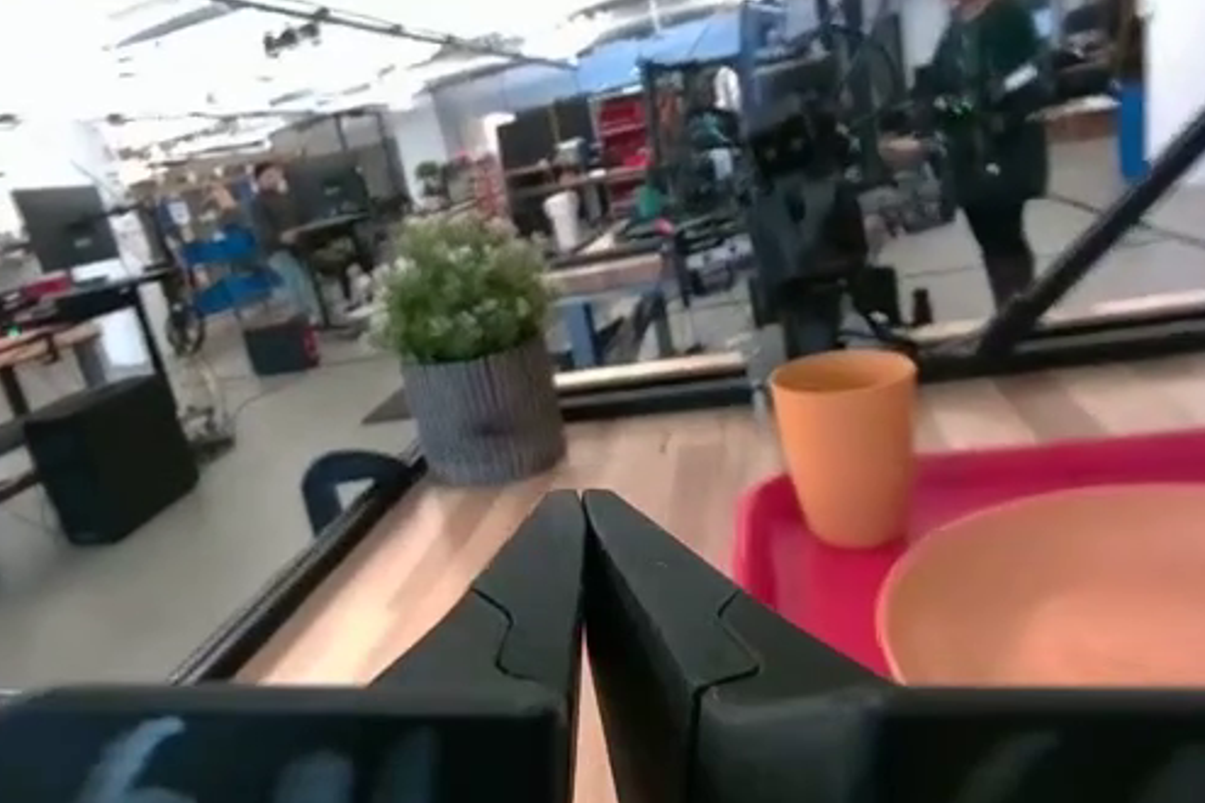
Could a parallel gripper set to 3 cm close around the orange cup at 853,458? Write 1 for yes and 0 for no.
0
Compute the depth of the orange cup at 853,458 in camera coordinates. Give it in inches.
About 17.2 in
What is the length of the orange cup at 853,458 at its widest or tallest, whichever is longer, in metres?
About 0.118 m
